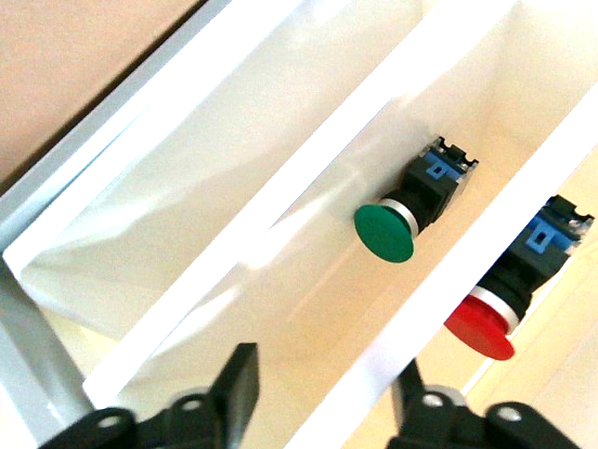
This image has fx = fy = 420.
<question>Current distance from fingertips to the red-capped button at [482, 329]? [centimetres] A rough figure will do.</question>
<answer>about 8 centimeters</answer>
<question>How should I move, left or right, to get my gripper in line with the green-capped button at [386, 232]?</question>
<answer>right</answer>
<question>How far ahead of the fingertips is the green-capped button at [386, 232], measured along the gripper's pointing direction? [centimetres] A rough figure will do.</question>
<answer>about 6 centimeters</answer>
